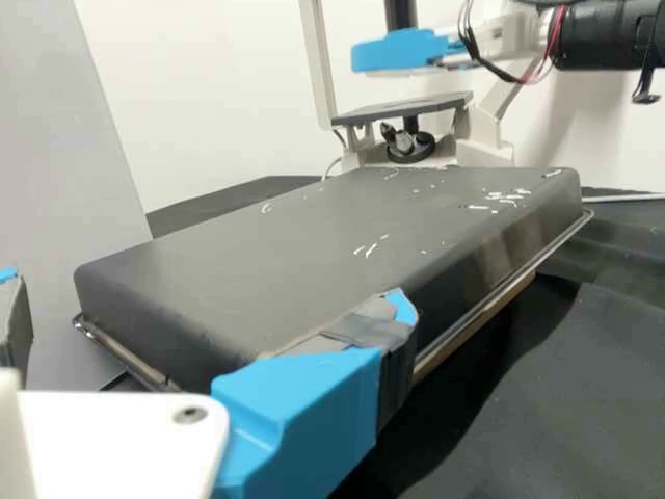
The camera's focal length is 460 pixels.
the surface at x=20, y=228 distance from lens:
33.7 centimetres
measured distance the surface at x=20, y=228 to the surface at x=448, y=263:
29.9 centimetres
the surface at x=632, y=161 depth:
61.3 centimetres
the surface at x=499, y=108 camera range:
57.2 centimetres
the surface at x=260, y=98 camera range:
109.0 centimetres
